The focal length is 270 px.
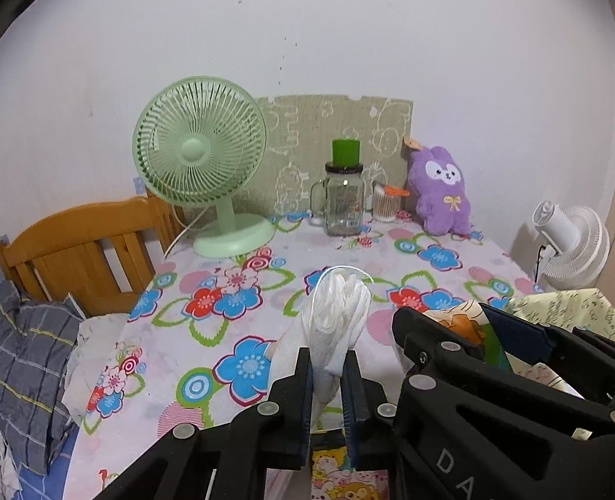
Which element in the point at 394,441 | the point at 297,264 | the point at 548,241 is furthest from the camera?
the point at 548,241

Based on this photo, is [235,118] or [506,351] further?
[235,118]

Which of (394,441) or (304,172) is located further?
(304,172)

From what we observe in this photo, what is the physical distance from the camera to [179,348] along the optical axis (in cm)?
30.1

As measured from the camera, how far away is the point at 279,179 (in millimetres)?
620

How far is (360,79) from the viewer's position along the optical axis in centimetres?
51.4

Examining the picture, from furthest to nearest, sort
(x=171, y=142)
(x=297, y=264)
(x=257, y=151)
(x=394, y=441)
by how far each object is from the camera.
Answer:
1. (x=297, y=264)
2. (x=257, y=151)
3. (x=171, y=142)
4. (x=394, y=441)

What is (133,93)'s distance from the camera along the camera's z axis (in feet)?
1.543

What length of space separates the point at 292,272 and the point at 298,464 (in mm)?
378

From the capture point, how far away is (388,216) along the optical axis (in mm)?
594

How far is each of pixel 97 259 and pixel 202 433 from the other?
2.684 ft

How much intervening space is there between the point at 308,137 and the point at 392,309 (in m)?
0.419

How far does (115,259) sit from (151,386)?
571 millimetres

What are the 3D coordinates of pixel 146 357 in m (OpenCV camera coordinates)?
(-0.209, 0.129, 0.287)

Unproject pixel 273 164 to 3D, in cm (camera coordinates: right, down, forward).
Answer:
(-7.8, -19.5, 60.2)

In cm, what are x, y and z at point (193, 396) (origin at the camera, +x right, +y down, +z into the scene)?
(-12.5, 15.0, 24.1)

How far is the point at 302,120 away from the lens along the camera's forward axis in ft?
1.832

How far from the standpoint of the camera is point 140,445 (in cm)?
18.2

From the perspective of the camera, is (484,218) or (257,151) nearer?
(257,151)

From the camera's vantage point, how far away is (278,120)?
554 millimetres

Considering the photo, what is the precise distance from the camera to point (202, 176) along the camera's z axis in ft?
1.249

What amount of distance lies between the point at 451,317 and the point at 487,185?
712 millimetres

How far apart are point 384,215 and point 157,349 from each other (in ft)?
1.680
